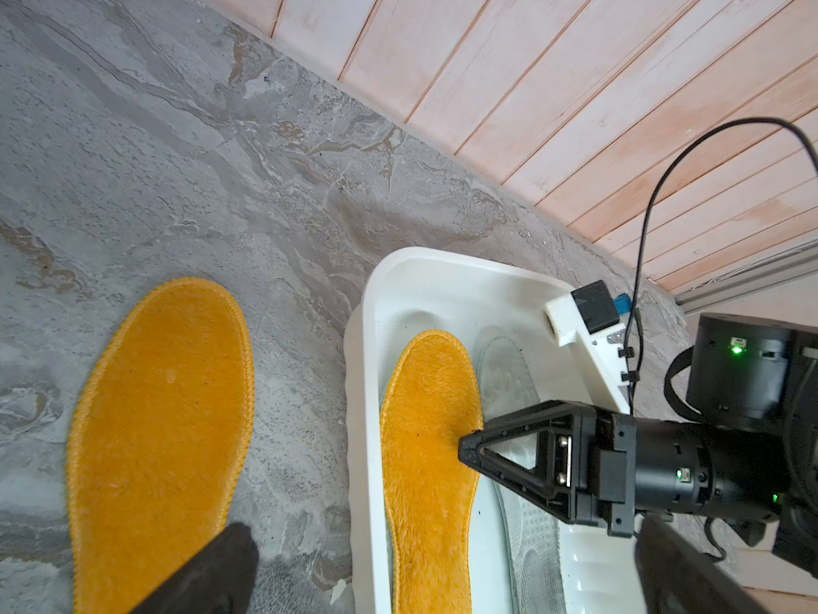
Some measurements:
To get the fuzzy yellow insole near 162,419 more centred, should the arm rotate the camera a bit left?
yes
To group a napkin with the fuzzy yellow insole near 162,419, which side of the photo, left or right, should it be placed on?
left
